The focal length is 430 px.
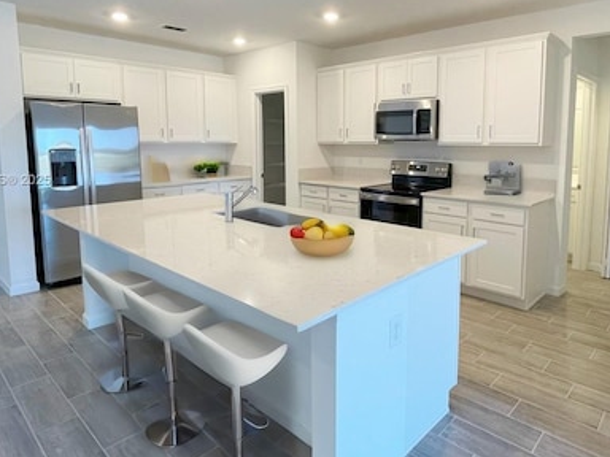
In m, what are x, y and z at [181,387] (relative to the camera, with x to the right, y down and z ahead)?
(-0.70, 0.92, 2.74)

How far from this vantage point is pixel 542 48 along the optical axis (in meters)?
3.18

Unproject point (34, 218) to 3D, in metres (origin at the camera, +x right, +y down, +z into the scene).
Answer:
(-2.50, -0.14, 4.35)

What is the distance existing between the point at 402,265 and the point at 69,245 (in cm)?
374

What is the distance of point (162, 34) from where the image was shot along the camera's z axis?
4.78m

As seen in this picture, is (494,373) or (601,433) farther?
(494,373)

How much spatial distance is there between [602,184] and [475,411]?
10.5 feet

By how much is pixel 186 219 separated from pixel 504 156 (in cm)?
296

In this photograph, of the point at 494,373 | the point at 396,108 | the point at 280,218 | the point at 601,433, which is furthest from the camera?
the point at 396,108

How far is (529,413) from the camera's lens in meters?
2.26

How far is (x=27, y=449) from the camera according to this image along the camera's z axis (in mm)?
2298

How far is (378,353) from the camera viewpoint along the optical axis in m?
1.65

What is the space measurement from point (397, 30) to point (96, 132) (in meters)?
3.22

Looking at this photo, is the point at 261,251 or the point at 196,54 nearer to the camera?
the point at 261,251

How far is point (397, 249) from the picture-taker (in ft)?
6.68

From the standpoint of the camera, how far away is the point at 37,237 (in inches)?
173

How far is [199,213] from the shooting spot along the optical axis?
3.16m

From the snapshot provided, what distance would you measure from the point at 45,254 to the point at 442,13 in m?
4.32

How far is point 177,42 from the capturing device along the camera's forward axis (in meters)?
5.18

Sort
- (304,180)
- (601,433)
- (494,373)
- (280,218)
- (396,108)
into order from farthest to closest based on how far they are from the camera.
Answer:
(304,180) → (396,108) → (280,218) → (494,373) → (601,433)

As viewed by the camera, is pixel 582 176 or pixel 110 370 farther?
pixel 582 176

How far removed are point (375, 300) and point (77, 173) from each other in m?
3.73

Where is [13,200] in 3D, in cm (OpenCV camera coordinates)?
(-258, -29, 418)
